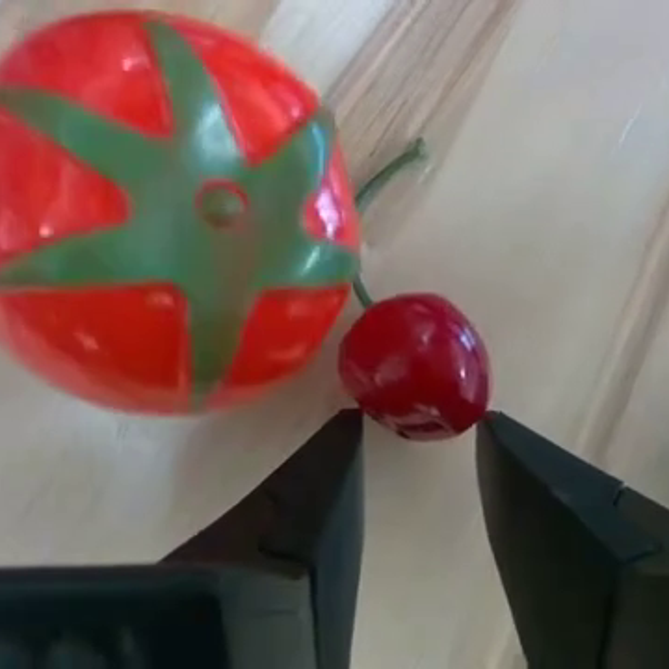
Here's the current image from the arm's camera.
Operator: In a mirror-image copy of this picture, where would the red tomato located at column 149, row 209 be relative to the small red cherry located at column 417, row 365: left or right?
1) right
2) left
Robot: 1) right
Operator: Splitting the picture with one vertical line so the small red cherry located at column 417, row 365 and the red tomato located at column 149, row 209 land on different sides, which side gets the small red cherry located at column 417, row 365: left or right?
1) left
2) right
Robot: 2) right
